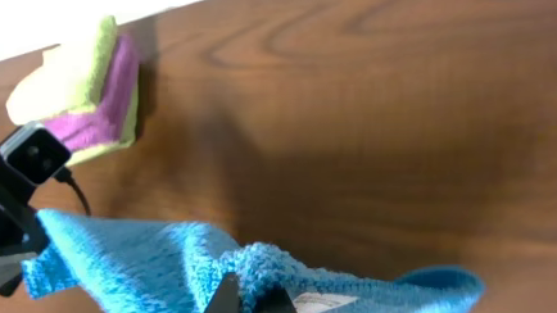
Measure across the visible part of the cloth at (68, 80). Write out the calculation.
True span ≈ 16.3 cm
Endpoints: (10, 116), (110, 56)
Span in the image = √((110 − 10)² + (116 − 56)²) = 117 px
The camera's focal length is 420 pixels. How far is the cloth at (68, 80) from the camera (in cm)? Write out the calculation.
Depth = focal length × true span ÷ span in the image = 420 × 16.3 ÷ 117 = 58.5 cm
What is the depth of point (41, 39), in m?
0.828
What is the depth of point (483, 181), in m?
0.343
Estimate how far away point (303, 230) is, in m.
0.406
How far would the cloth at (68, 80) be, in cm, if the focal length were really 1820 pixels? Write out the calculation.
Depth = focal length × true span ÷ span in the image = 1820 × 16.3 ÷ 117 = 253.6 cm
